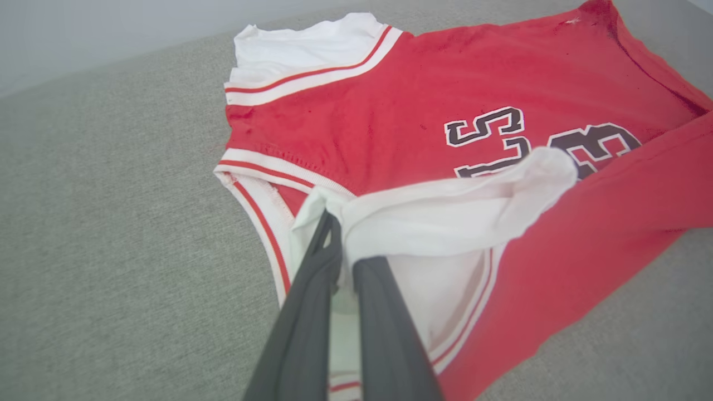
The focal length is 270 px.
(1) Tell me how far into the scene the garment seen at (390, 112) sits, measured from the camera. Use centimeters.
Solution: About 22 cm.
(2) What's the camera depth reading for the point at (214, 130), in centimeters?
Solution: Close to 21 cm.
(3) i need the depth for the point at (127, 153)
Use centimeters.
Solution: Roughly 20 cm from the viewpoint.
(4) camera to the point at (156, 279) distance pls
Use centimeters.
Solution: Its depth is about 15 cm.
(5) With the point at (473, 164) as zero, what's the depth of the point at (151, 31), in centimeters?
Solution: 15 cm farther.
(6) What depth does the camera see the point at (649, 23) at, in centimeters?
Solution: I'd say 33 cm.
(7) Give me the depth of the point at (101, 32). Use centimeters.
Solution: Around 35 cm.
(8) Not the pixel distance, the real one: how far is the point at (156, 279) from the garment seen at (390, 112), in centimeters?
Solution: roughly 19 cm
